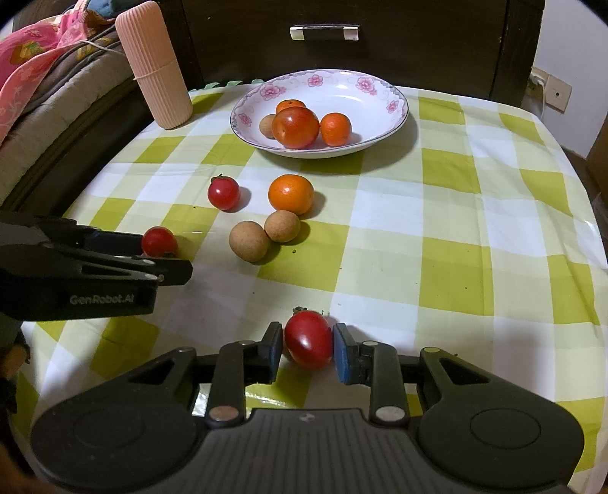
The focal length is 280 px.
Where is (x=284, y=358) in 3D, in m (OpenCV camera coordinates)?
(-0.013, 0.058, 0.167)

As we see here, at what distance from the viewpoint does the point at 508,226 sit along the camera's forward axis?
0.191 m

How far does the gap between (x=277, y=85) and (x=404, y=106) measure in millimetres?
162

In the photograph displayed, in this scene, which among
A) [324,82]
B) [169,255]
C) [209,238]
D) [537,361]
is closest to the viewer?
[537,361]

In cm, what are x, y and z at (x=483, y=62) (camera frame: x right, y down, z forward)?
(22.6, -25.6, 23.7)

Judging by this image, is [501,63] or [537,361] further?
[501,63]

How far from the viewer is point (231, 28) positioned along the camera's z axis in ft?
0.994

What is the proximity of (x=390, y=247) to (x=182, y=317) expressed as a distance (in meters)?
0.159

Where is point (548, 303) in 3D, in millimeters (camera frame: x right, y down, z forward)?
(181, 29, 152)

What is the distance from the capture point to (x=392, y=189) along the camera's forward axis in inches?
8.98

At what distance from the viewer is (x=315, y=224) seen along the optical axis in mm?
218

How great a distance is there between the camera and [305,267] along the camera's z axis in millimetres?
200

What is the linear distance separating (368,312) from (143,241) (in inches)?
6.84

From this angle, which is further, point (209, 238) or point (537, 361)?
point (209, 238)

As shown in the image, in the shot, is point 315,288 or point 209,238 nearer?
point 315,288

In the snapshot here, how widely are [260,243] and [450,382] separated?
0.505ft

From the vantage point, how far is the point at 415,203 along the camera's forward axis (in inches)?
8.57

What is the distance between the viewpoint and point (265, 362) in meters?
0.098

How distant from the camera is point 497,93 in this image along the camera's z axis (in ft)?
0.859

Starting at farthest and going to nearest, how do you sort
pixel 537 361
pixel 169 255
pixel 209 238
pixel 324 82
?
pixel 324 82 > pixel 209 238 > pixel 169 255 > pixel 537 361

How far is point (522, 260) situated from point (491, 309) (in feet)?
0.182

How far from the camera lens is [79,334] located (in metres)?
0.182

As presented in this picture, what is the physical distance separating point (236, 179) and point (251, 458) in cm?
25.0
